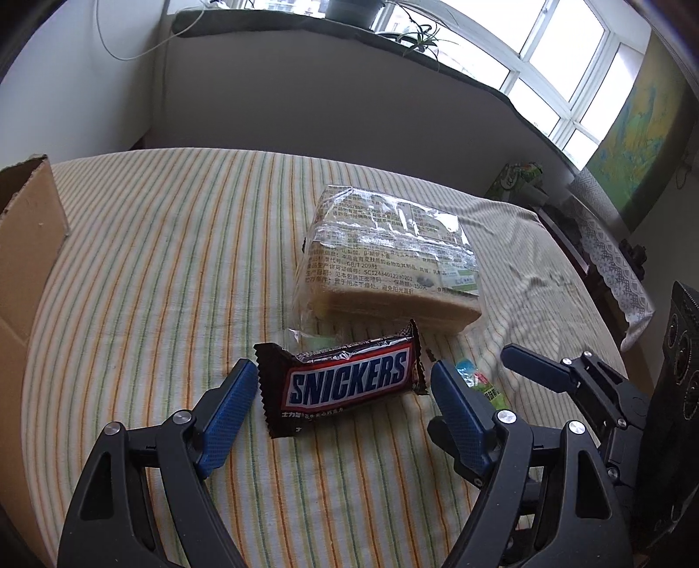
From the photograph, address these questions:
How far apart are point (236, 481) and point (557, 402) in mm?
234

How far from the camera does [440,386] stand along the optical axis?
0.102 meters

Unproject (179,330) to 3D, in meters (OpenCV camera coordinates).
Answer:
(-0.080, 0.019, 0.112)

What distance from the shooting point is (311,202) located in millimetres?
204

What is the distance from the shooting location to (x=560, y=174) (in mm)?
776

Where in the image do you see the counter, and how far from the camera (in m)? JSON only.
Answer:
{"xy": [153, 271], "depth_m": 0.124}

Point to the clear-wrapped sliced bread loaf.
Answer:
[385,262]

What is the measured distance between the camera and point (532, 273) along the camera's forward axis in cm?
26.7

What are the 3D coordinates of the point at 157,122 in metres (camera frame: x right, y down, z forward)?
(-0.465, -0.420, 0.447)

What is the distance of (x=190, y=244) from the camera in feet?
0.473

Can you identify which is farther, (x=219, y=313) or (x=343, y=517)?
(x=219, y=313)

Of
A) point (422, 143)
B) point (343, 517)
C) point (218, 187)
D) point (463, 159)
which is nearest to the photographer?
point (343, 517)

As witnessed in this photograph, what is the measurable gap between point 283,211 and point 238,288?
77 mm

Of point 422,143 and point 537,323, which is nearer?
point 537,323

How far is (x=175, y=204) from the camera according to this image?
0.519ft

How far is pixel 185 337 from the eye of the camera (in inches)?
4.38

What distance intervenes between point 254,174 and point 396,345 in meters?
0.181

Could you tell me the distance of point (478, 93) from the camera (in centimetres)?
52.6

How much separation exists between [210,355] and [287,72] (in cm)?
61.6

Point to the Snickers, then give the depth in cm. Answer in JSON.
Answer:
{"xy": [345, 385], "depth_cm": 10.2}
